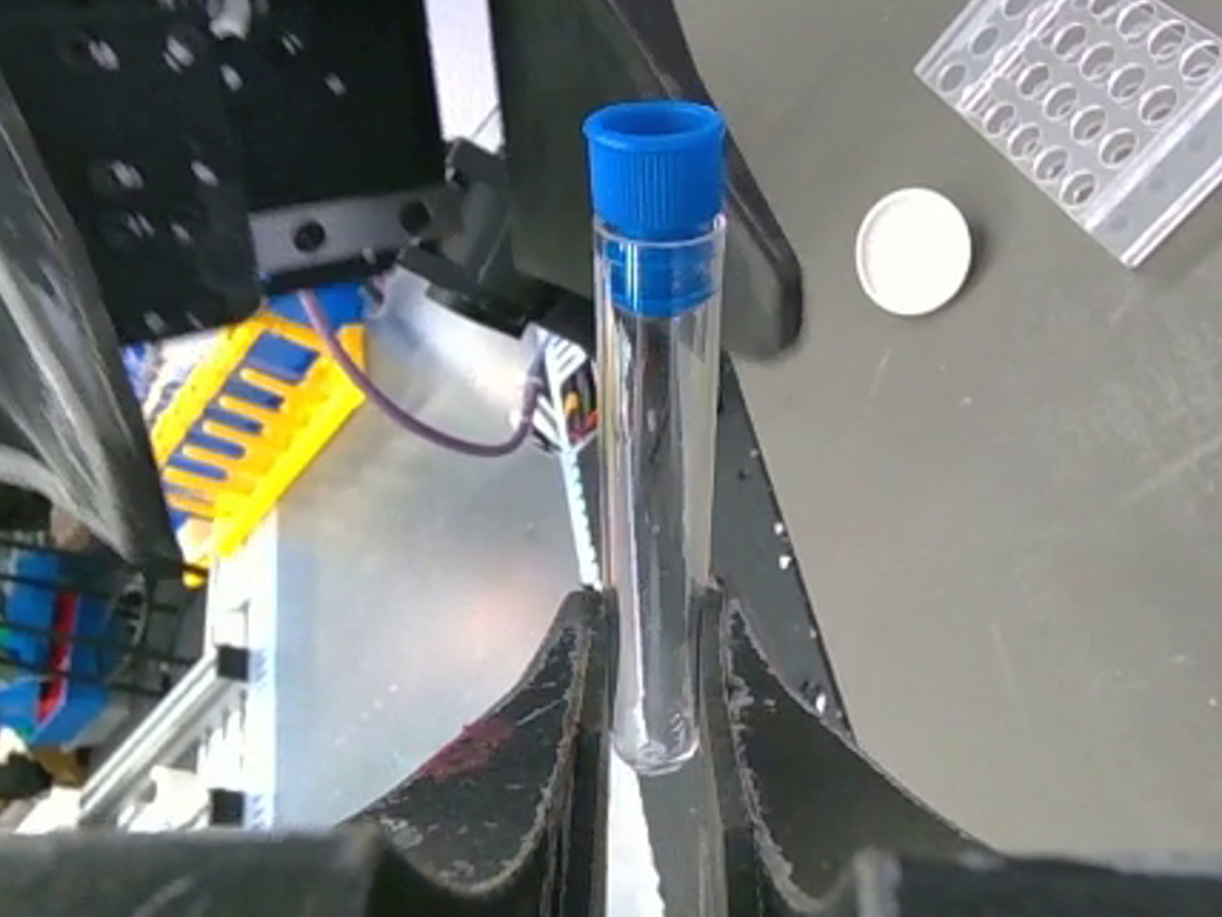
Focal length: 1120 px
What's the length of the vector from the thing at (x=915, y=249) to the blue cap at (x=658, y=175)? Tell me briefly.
Roughly 15.6 inches.
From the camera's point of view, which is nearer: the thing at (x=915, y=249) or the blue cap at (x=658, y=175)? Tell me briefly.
the blue cap
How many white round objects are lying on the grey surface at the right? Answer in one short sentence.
There is one white round object on the grey surface.
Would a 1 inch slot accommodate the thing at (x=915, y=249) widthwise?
no
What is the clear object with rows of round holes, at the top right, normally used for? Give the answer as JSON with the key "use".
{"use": "holding tubes upright"}
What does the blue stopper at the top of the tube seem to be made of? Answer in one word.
Plastic
